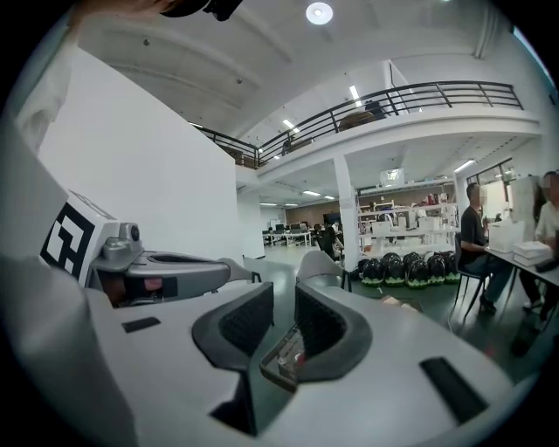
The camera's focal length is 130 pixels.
Operator: Which of these two is further from the camera: the surface at (344,144), the surface at (309,158)?
Robot: the surface at (309,158)
Operator: Which is nearer in depth, the surface at (338,177) or the surface at (196,117)?
Robot: the surface at (338,177)
Operator: The surface at (240,130) and the surface at (343,158): which is further from the camera?
Robot: the surface at (240,130)
Operator: How far away does the surface at (242,111) sit from the point where this was shot in meters?
Robot: about 4.30 meters
Operator: what is distance between the surface at (242,111) and the surface at (309,158)
(Unit: meters)
Robot: about 3.96 meters
